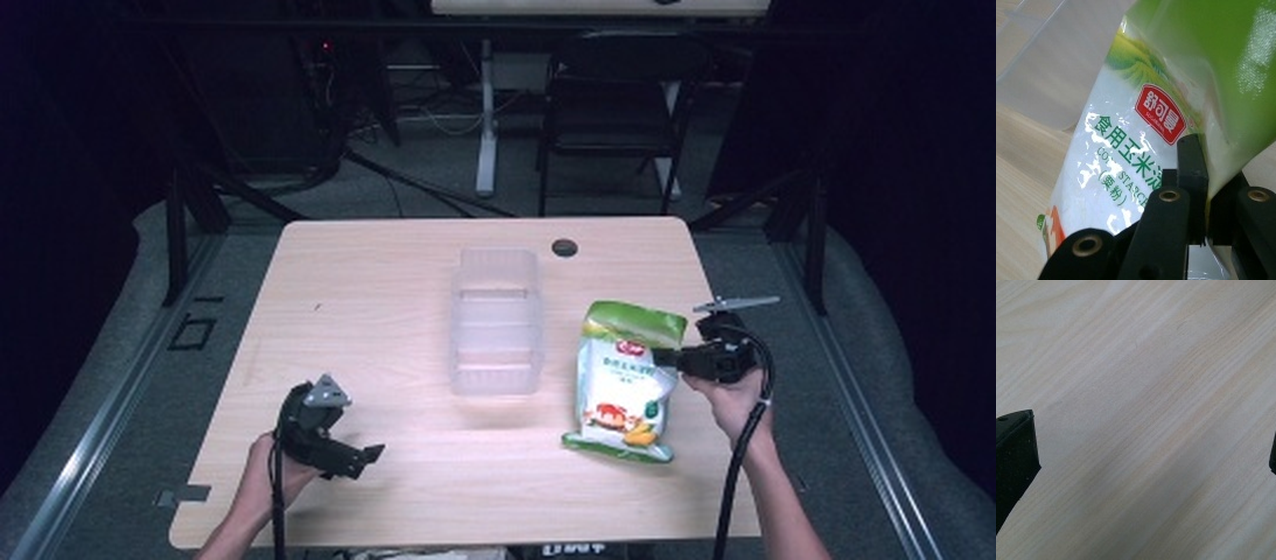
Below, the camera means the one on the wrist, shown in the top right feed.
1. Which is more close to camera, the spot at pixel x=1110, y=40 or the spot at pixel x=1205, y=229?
The spot at pixel x=1205, y=229
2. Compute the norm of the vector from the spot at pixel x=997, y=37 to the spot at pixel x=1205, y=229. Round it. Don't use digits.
Thirty-two centimetres
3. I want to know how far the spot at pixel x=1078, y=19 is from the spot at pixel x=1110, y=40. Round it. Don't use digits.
Four centimetres
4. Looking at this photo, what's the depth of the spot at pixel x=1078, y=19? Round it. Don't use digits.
Twenty-two centimetres
